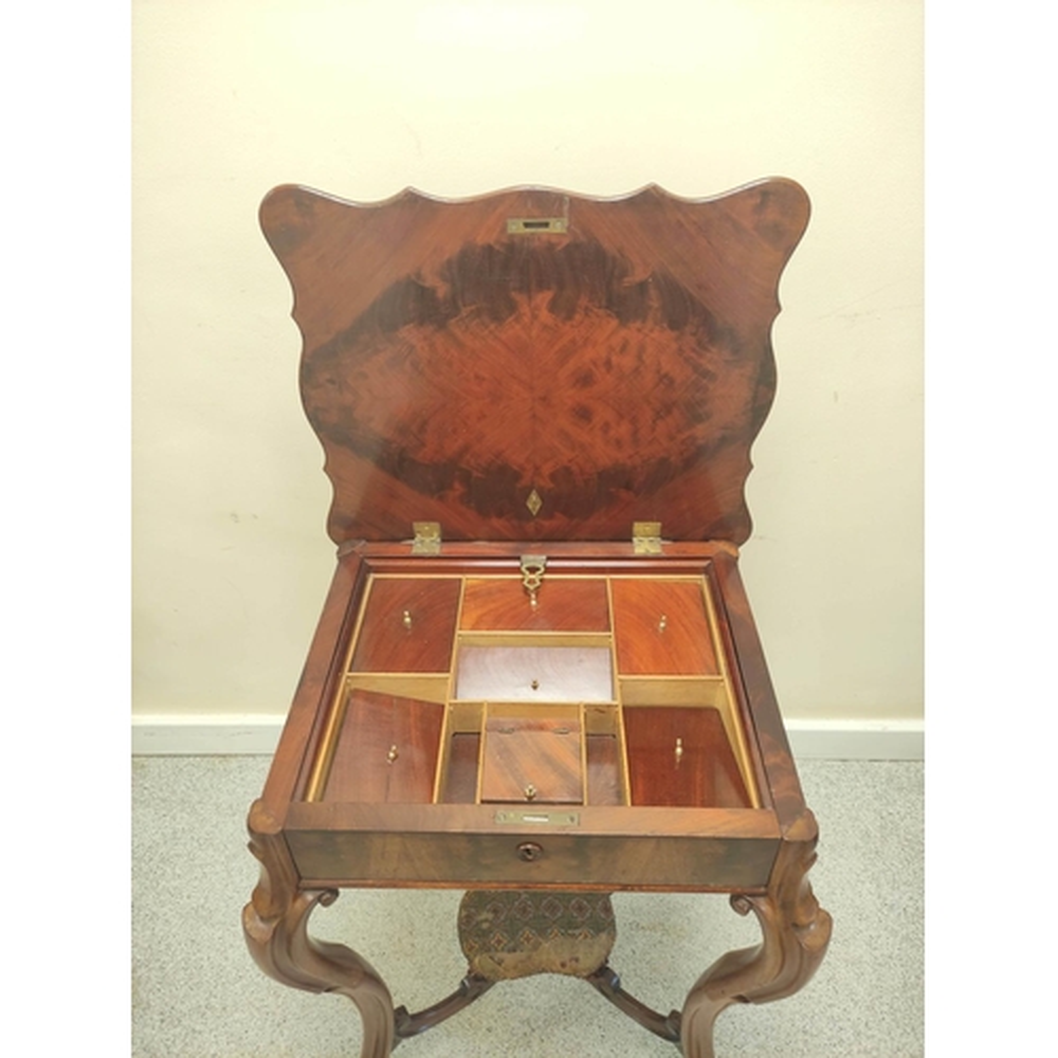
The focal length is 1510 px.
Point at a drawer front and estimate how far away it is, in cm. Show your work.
Position in the image: (534, 860)
Endpoints: (293, 851), (771, 864)
Size in the image = sqrt((771 - 293)**2 + (864 - 851)**2) = 478 px
True size ~ 43.0 cm
Distance = focal length * true size / size in the image = 1510 * 43.0 / 478 = 135.8 cm
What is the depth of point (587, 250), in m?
1.513
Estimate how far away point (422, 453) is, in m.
1.638
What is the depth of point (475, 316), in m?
1.555
